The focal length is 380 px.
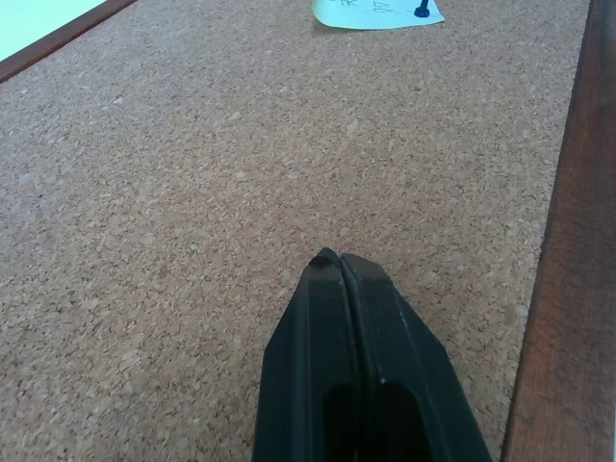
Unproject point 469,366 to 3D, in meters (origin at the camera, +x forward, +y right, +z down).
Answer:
(0.090, 0.038, 0.031)

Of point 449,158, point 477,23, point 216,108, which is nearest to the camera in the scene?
point 449,158

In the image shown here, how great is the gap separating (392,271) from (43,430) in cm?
9.6

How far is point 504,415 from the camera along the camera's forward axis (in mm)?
83

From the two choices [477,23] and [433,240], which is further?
[477,23]

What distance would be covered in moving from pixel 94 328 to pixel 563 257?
0.132 metres

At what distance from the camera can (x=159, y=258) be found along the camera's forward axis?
0.118m

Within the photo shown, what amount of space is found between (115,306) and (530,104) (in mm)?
162

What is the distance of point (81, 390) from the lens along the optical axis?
0.096 m

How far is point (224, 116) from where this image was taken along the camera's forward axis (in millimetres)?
159

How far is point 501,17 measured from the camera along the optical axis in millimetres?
187

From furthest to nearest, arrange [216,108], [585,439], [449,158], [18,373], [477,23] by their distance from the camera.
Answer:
[477,23] → [216,108] → [449,158] → [18,373] → [585,439]

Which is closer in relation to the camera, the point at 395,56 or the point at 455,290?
the point at 455,290

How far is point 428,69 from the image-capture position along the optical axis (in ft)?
0.541

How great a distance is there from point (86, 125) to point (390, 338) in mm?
165

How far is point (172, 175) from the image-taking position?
14.1 cm

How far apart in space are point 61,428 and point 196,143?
10.3 centimetres

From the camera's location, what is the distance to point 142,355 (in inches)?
3.93

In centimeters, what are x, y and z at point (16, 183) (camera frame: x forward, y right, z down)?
(14.8, -11.5, -2.0)

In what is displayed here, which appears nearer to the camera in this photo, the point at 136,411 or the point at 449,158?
the point at 136,411

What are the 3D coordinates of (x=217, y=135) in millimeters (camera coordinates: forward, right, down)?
(152, -36, -40)

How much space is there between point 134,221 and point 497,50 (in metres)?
0.169

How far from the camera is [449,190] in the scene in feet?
0.402
